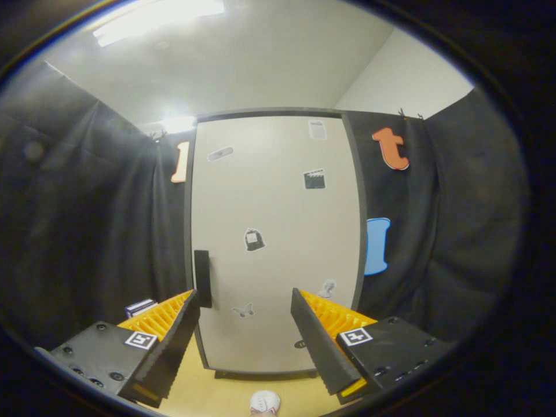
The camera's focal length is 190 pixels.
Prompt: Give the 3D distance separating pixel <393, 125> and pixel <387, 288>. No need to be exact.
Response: 1043 mm

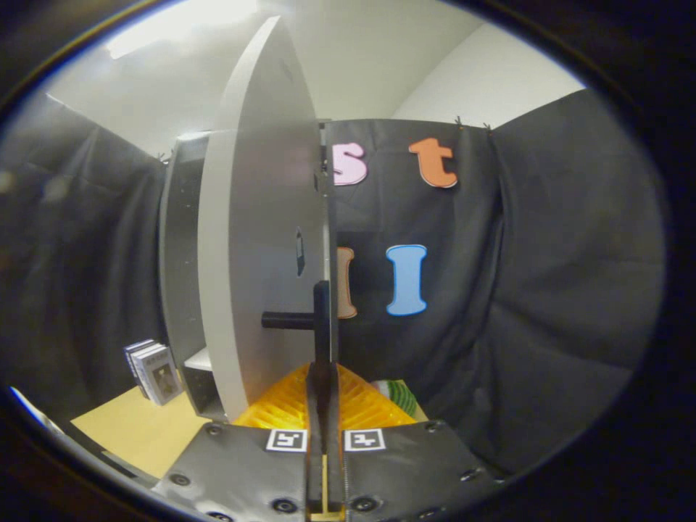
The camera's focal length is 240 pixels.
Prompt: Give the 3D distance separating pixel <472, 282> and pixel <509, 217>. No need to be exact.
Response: 353 mm

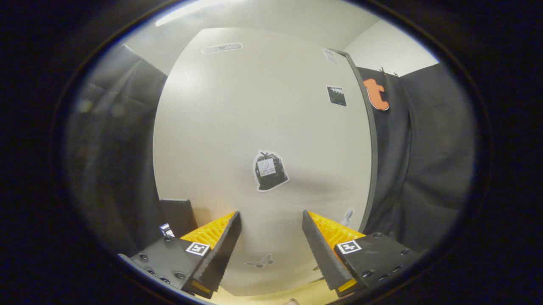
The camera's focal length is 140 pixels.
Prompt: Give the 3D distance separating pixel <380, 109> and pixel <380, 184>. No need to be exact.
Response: 537 mm

